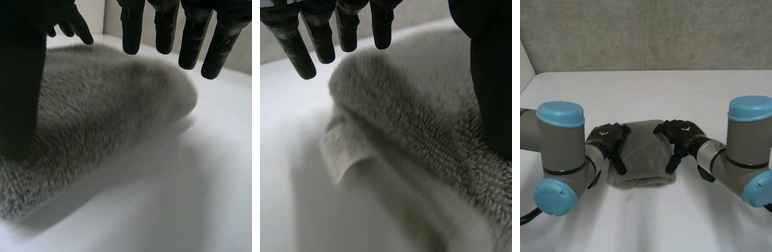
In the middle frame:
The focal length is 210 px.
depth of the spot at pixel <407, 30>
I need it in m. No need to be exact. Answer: 0.69 meters.
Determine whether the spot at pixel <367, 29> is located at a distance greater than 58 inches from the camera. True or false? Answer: False.
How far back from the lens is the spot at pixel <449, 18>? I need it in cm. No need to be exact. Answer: 76 centimeters.
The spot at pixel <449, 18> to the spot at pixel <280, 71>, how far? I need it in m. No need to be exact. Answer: 0.62 meters.
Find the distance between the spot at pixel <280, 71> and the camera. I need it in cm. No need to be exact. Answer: 49 centimeters.
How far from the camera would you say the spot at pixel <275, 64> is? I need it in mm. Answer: 544 millimeters.
